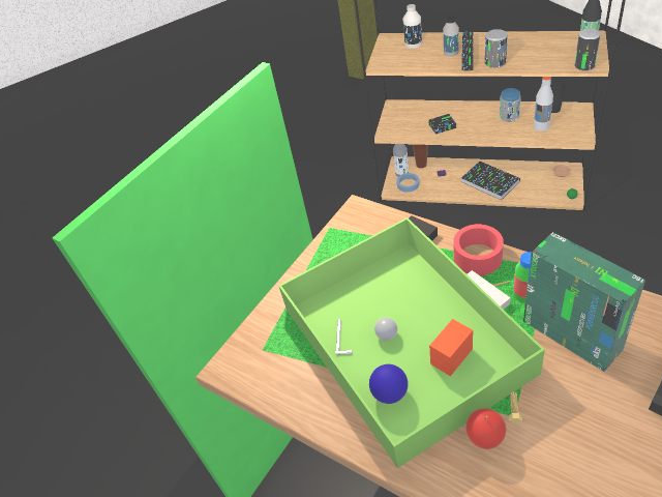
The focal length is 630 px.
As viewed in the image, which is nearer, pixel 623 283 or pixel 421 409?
pixel 623 283

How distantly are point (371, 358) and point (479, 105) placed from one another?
1702 millimetres

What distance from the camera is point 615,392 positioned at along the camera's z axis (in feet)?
3.415

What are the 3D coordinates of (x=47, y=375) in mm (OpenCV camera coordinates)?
(-1040, 465, 2352)

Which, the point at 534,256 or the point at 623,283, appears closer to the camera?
the point at 623,283

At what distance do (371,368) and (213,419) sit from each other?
0.633 metres

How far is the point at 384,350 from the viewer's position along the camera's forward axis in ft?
3.825

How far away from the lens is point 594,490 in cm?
94.0

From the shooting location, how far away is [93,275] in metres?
1.136

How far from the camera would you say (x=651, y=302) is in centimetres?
115.1

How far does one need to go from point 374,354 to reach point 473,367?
0.179 m

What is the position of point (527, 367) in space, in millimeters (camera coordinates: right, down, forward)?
(325, 196, 1037)

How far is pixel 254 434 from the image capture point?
1813 millimetres

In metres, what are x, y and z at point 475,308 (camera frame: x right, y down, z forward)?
(0.274, 0.113, 1.191)

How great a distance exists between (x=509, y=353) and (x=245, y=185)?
67.4 centimetres

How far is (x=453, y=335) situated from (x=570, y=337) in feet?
0.663

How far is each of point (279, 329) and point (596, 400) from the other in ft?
1.919

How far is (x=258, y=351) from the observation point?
3.977ft

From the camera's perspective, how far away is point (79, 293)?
2.618 meters

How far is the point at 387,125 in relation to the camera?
2.564 meters
